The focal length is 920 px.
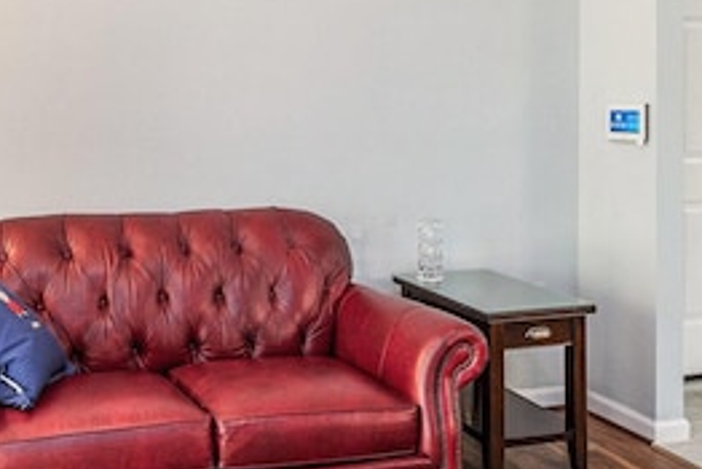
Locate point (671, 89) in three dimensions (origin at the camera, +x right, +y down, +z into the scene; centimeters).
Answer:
(121, -57, 375)

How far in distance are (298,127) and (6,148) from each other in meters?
1.12

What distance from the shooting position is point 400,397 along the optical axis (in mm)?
2727

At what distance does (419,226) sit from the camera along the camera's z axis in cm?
380

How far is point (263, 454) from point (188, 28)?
1.62 metres

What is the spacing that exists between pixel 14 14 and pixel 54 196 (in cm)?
66

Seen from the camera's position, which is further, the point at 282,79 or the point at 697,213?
the point at 697,213

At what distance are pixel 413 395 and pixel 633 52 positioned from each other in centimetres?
187

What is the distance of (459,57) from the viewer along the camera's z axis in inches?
151

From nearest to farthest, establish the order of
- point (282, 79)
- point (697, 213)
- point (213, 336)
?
1. point (213, 336)
2. point (282, 79)
3. point (697, 213)

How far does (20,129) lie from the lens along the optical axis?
3.09 metres

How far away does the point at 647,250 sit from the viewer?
3845 millimetres

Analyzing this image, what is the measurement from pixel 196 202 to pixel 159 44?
0.61 metres

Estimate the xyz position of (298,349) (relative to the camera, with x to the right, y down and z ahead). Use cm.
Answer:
(-18, 37, 311)

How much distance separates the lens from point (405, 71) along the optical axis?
3.75 metres

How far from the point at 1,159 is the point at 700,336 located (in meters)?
3.23

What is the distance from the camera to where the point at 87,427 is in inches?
90.6

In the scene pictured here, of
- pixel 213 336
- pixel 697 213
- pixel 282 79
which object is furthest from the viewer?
pixel 697 213

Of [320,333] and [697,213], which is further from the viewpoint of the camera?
[697,213]

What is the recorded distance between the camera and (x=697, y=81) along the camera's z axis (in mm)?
4385

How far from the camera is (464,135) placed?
389 centimetres

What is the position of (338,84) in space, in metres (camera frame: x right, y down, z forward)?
(-0.05, -0.60, 3.62)

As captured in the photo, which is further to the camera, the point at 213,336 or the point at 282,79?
the point at 282,79
